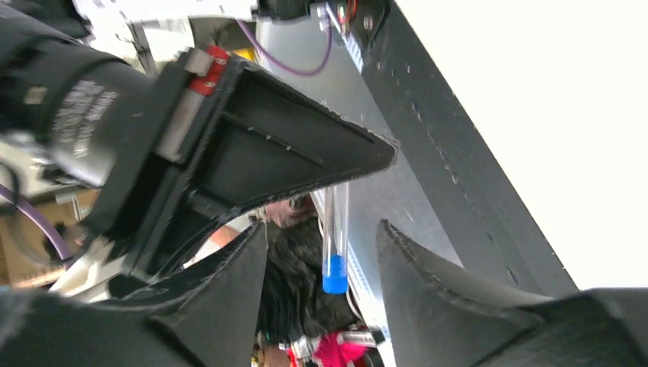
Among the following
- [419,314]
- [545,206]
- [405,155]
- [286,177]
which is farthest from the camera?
[405,155]

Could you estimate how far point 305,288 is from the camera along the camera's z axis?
97.5cm

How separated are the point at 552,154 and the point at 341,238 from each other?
0.737 feet

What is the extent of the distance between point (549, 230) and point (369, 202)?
1.088ft

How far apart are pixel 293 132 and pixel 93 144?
0.083m

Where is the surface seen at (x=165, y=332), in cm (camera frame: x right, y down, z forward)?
(-2.7, 2.5, 5.6)

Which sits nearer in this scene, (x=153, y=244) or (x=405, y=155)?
(x=153, y=244)

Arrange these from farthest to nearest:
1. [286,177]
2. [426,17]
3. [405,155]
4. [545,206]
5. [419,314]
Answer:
[405,155] → [426,17] → [545,206] → [286,177] → [419,314]

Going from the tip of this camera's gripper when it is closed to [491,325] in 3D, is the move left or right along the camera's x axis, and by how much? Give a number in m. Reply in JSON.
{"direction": "right", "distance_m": 0.027}

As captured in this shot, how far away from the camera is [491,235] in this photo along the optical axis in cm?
37.0

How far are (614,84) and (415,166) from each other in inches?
9.73

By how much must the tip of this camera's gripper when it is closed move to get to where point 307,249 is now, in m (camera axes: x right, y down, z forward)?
(-0.051, 0.176, 0.865)

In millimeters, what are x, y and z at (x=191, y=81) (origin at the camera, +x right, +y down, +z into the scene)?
(-55, -43, 135)

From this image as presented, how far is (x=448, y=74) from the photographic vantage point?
1.169ft

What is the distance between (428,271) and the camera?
8.6cm

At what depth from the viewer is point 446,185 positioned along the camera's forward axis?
41.3cm

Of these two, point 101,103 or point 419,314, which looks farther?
point 101,103

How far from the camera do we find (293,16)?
0.482 m

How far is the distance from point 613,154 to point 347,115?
0.400 m

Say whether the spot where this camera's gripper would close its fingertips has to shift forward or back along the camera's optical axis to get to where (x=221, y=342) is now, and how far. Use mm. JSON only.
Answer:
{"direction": "back", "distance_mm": 64}

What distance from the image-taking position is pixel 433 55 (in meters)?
0.369

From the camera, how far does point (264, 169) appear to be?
152 millimetres

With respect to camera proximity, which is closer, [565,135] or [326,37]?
[565,135]

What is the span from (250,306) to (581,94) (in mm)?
281

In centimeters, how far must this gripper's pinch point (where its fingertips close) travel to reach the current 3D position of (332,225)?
2.0

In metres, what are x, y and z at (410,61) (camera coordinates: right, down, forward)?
(0.106, -0.153, 0.404)

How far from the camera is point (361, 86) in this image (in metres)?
0.519
